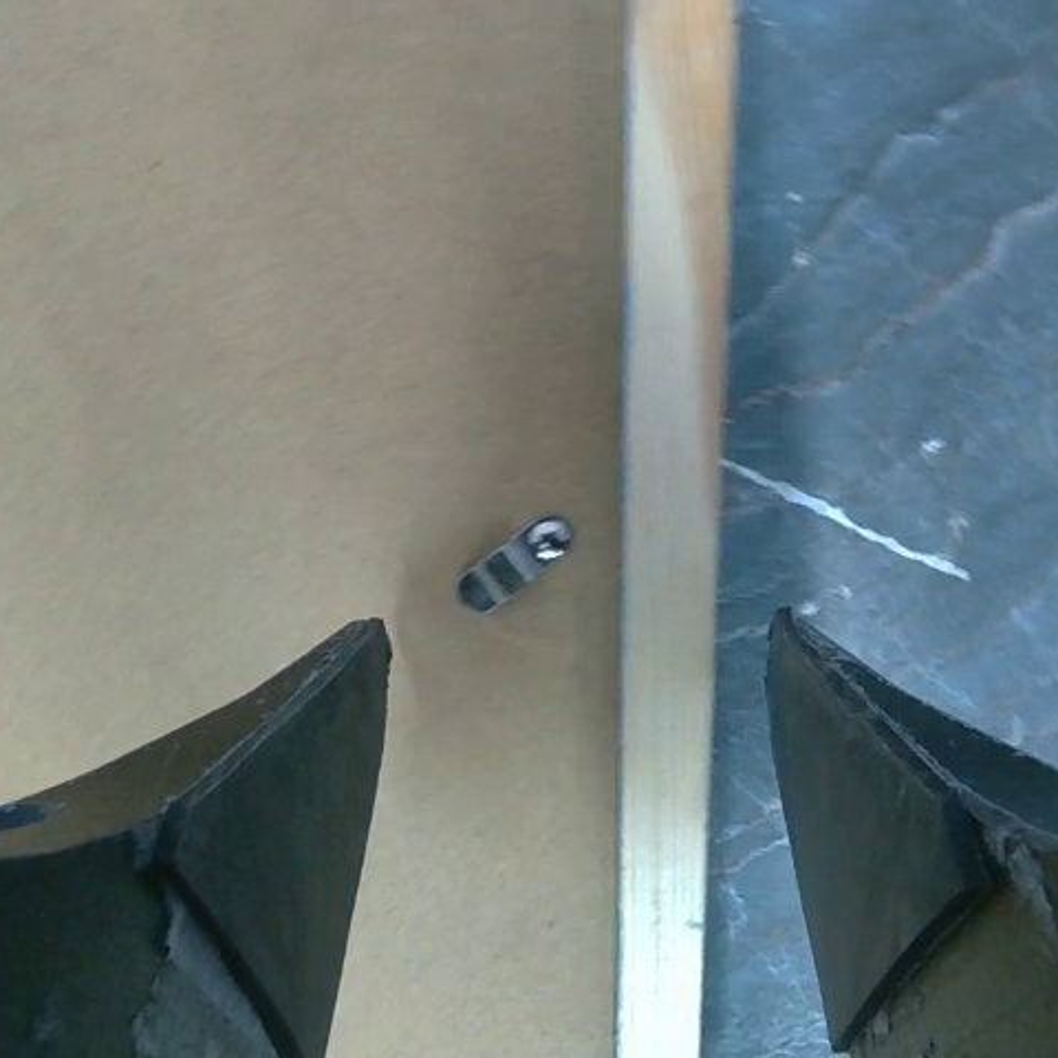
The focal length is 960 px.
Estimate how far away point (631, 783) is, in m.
0.166
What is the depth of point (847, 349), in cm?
16.2
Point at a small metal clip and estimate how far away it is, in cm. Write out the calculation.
Pixel: (497, 578)
Edges: (464, 602), (570, 523)
Span in pixels = √((570 - 464)² + (602 - 523)²) = 132 px
Actual span ≈ 2.3 cm
Depth = focal length × actual span / span in pixels = 960 × 2.3 / 132 = 16.7 cm
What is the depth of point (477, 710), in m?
0.172
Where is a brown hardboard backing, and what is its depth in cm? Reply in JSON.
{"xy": [139, 285], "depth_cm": 16.5}
